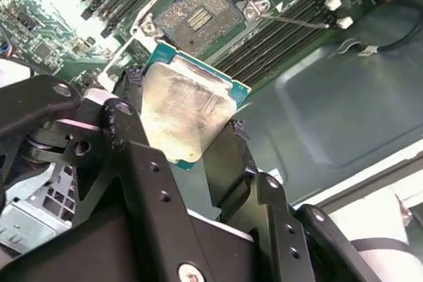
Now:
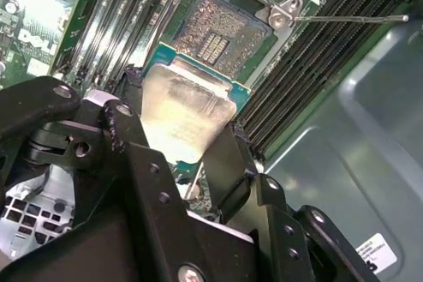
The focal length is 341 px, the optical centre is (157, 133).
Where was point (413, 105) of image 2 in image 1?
[319, 95]
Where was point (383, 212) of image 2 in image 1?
[282, 156]
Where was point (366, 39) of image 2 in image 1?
[303, 47]
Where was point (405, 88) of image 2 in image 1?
[318, 85]
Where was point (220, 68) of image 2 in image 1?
[199, 36]
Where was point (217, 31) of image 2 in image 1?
[206, 6]
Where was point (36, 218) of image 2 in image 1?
hidden
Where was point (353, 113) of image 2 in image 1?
[281, 97]
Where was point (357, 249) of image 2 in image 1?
hidden
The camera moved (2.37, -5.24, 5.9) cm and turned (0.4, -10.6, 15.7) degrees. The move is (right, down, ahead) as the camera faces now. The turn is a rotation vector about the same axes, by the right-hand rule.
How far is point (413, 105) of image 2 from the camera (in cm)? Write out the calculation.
Same point in image 1: (319, 95)
Lens distortion: small
Corrected for the turn = (319, 95) rotated by (-0.4, 10.6, -15.7) degrees = (385, 37)
Parallax in y = 37 − 105 = -68 px
Pixels from centre = 37 − 133 = -96 px
Depth = (focal length × move down − pixels from centre × move ahead) / parallax = (341 × (-5.24) − (-96) × 5.9) / (-68) = (-1786.84 − (-566.4)) / (-68) = -1220.44 / (-68) = 17.9 cm
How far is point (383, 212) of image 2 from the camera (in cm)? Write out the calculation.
Same point in image 1: (282, 156)
Lens distortion: small
Corrected for the turn = (282, 156) rotated by (-0.4, 10.6, -15.7) degrees = (361, 114)
Parallax in y = 114 − 212 = -98 px
Pixels from centre = 114 − 133 = -19 px
Depth = (focal length × move down − pixels from centre × move ahead) / parallax = (341 × (-5.24) − (-19) × 5.9) / (-98) = (-1786.84 − (-112.1)) / (-98) = -1674.74 / (-98) = 17.1 cm
